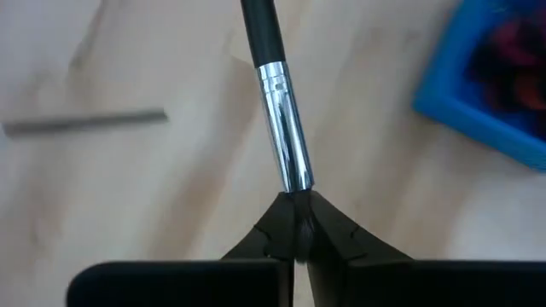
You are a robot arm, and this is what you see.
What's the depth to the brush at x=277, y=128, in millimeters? 95 mm
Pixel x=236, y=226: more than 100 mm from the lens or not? yes
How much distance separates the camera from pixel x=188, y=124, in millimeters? 192 mm
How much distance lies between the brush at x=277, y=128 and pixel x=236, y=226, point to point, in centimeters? 12.0 cm
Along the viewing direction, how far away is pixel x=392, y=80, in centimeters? 20.3 cm
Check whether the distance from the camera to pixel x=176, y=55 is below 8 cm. no
